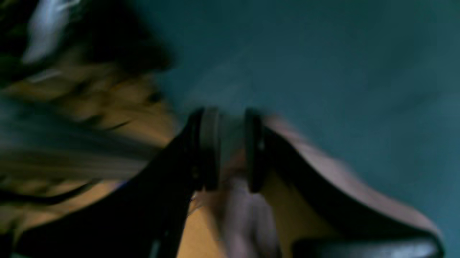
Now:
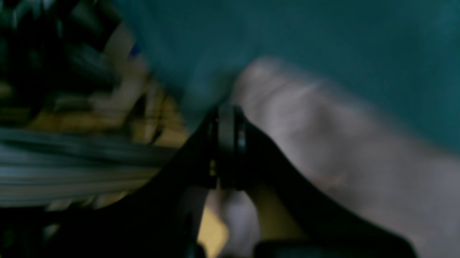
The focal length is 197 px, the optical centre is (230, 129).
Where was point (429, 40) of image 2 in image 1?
[358, 97]
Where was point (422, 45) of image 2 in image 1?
[354, 100]
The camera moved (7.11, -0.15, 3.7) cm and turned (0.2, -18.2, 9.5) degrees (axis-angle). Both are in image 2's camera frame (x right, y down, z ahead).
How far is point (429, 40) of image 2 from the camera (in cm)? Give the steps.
Same point in image 1: (358, 97)
Lens distortion: small
With the camera's turn undone = (358, 97) rotated by (-0.2, 18.2, -9.5) degrees = (464, 53)
Disparity in x = 464 - 429 = 35 px
Pixels from centre = 464 - 230 = 234 px
Depth = (focal length * move right - pixels from centre * move ahead) / disparity = (197 * 7.11 - 234 * 3.7) / 35 = (1400.67 - 865.8) / 35 = 534.87 / 35 = 15.3 cm
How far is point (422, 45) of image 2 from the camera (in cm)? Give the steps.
Same point in image 1: (354, 100)
Lens distortion: small
With the camera's turn undone = (354, 100) rotated by (-0.2, 18.2, -9.5) degrees = (458, 59)
Disparity in x = 458 - 422 = 36 px
Pixels from centre = 458 - 230 = 228 px
Depth = (focal length * move right - pixels from centre * move ahead) / disparity = (197 * 7.11 - 228 * 3.7) / 36 = (1400.67 - 843.6) / 36 = 557.07 / 36 = 15.5 cm
